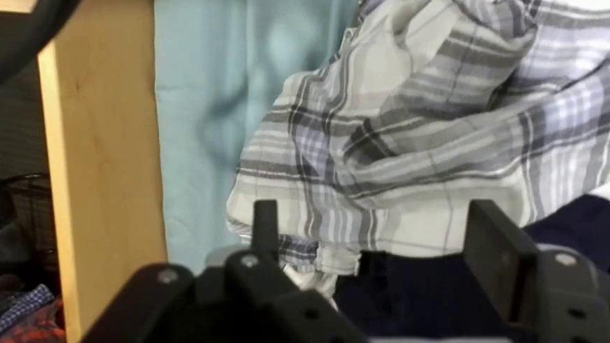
distance from camera to the surface at (191,222): 0.567 metres
more distant of the wooden footboard located at (103,104) / the shirt located at (433,118): the wooden footboard
the surface at (579,308) distance to camera: 0.101 metres
camera depth of the surface at (193,30): 0.506 metres
the surface at (498,27) vs the surface at (313,1) farther: the surface at (313,1)
